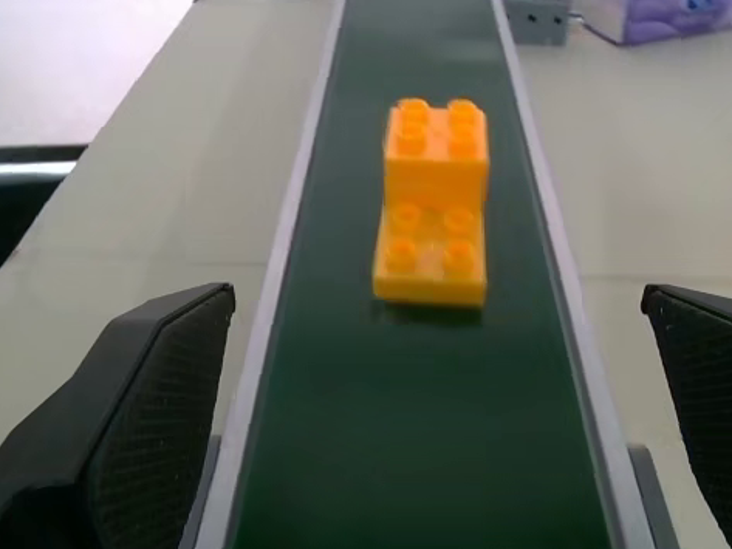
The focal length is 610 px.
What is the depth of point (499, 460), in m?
0.133
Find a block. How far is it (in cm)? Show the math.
Location: (432, 201)
Edge pixels: (428, 305), (434, 107)
Apparent size = √((434 - 428)² + (305 - 107)²) = 198 px
True size ≈ 5.6 cm
Distance = focal length × true size / apparent size = 610 × 5.6 / 198 = 17.3 cm
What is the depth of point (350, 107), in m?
0.254
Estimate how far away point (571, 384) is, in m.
0.148
